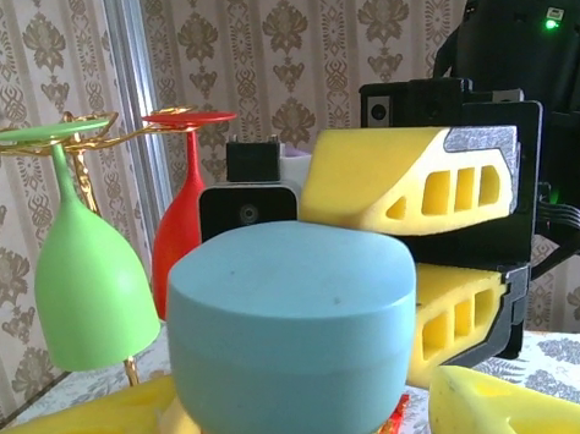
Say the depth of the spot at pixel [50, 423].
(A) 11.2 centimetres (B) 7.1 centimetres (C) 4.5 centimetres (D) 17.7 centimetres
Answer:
(B)
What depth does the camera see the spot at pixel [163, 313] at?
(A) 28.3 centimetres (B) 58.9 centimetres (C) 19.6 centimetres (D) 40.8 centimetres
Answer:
(D)
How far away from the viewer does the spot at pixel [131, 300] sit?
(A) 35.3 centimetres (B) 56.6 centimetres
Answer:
(A)
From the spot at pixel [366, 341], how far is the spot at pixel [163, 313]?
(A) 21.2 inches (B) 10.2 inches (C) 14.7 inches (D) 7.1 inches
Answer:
(C)
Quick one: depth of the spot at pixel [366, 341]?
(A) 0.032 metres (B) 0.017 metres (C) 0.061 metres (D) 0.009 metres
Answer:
(C)
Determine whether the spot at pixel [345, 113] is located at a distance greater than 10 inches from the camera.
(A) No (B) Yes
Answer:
(B)
